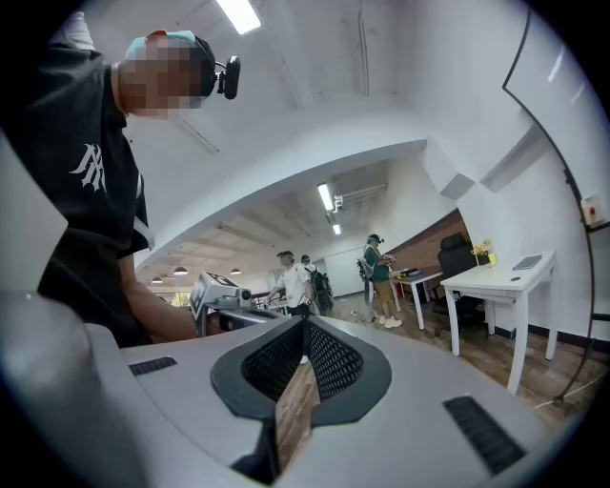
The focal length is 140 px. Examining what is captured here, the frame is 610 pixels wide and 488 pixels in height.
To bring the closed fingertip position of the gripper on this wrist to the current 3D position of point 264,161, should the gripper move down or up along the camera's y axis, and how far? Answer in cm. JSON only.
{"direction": "up", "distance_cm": 104.1}

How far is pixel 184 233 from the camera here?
1.93 m

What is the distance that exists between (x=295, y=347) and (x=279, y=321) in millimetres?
23

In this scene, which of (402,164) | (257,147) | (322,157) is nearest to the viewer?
(322,157)

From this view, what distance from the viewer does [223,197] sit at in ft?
5.40

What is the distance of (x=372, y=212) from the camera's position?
4.73m

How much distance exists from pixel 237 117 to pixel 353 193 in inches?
107.82

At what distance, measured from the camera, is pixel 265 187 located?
4.872 ft

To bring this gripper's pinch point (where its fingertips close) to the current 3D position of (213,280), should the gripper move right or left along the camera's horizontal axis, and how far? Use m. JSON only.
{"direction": "left", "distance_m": 0.148}

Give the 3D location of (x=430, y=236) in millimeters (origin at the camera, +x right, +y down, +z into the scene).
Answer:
(2194, -133, 2098)

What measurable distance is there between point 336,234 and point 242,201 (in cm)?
431.3

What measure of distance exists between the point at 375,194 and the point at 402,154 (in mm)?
2133

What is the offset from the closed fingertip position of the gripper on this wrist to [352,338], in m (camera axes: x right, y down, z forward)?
(0.032, 0.000, -0.037)

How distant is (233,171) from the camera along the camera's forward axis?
1661 mm

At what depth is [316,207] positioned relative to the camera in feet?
13.32

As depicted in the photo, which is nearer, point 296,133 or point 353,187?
point 296,133

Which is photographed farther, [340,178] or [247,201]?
[340,178]

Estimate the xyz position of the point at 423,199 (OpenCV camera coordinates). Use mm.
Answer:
(1822, -698, 1833)

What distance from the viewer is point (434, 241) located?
2.01 m

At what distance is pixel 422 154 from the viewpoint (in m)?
1.25

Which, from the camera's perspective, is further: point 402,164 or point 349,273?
point 349,273

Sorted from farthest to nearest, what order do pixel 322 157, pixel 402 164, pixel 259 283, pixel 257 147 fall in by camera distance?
pixel 259 283, pixel 402 164, pixel 257 147, pixel 322 157

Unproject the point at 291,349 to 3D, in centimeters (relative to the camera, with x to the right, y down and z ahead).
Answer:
(-1.1, 7.4, 8.7)

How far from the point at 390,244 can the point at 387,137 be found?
11.220 ft

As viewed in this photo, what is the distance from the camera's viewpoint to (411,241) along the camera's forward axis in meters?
2.85

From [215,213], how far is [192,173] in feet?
3.76

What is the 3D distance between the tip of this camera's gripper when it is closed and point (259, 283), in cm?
550.5
